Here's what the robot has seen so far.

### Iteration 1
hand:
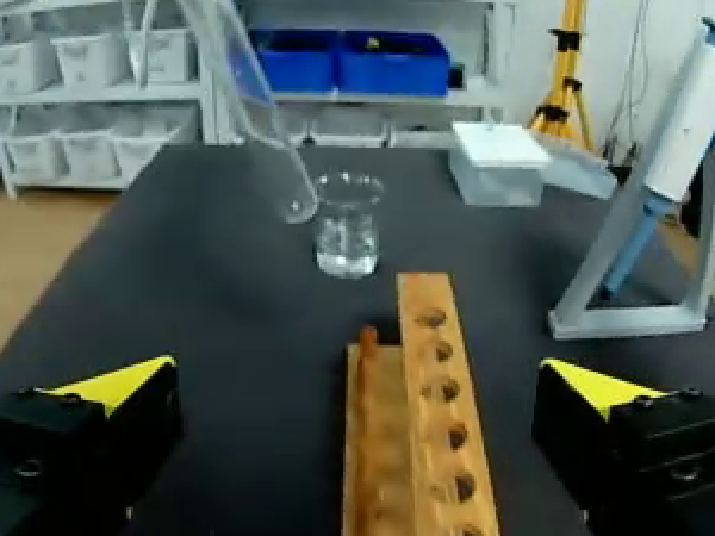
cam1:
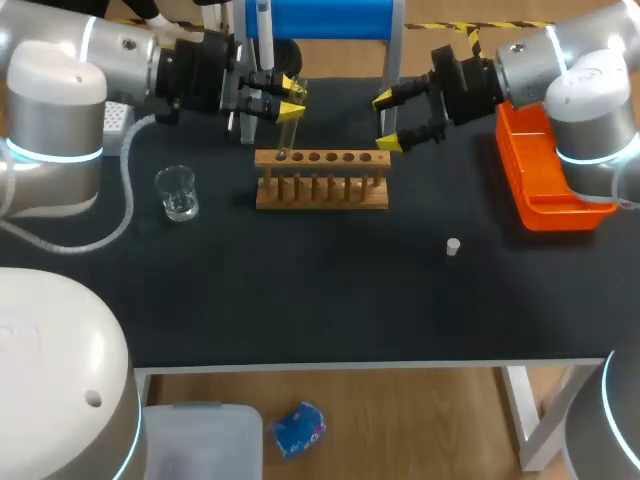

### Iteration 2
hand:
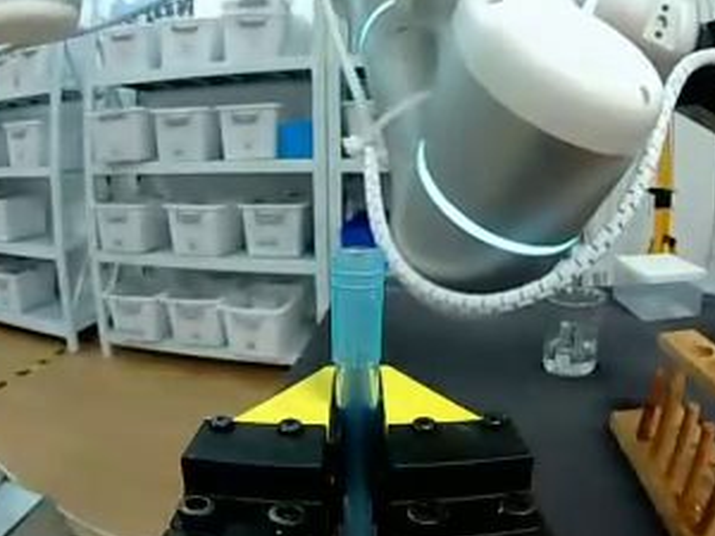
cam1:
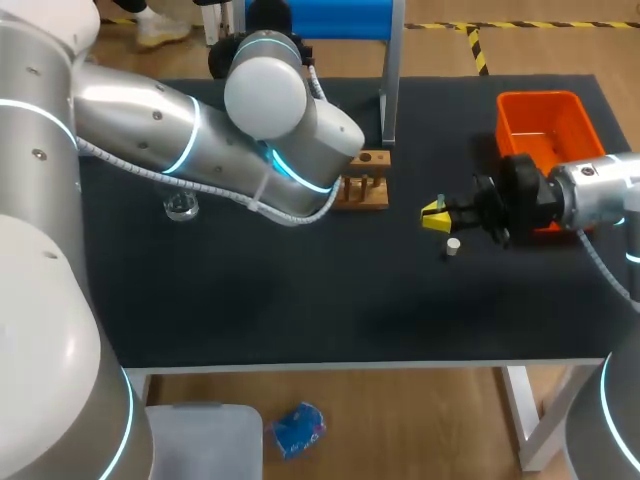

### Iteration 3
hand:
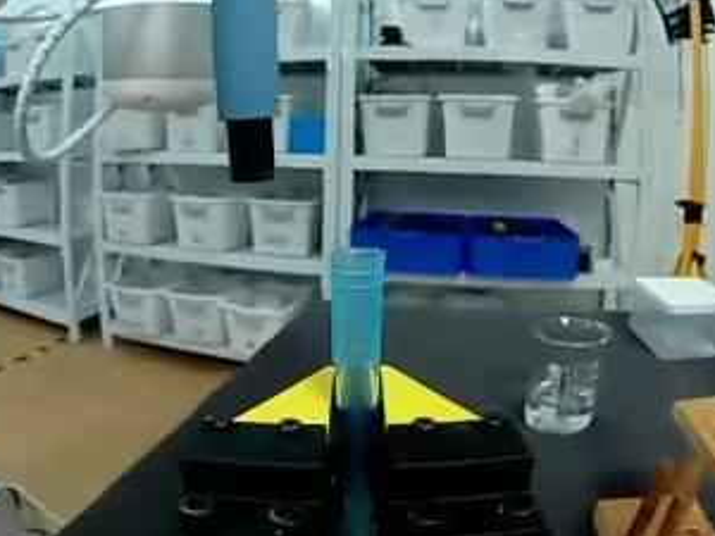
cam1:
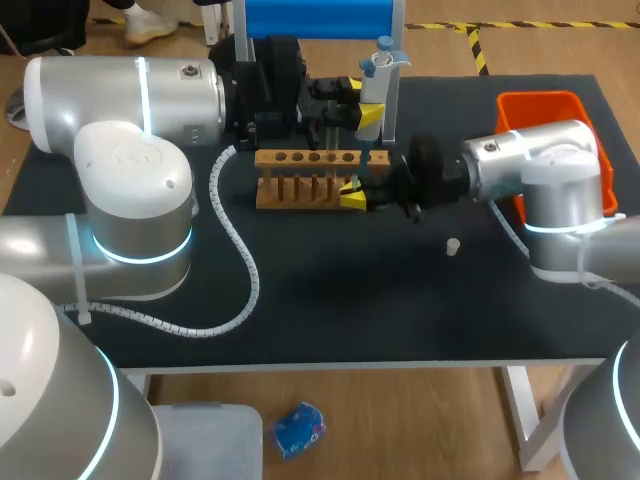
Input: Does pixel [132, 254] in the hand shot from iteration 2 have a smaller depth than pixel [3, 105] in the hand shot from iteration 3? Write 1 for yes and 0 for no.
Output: 1
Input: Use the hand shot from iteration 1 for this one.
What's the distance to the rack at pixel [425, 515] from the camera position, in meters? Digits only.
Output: 0.196
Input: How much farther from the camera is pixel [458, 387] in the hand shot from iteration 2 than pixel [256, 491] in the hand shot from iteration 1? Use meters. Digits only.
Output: 0.198
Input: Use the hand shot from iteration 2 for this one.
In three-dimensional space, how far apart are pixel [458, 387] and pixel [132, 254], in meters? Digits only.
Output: 2.030
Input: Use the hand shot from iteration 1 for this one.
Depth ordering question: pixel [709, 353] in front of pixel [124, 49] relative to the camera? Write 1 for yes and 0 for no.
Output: 1
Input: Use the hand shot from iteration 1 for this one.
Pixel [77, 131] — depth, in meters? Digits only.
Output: 1.935
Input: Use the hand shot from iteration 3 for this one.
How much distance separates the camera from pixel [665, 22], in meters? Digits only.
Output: 1.702
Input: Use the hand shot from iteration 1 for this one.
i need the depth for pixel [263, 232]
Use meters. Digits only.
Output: 0.547
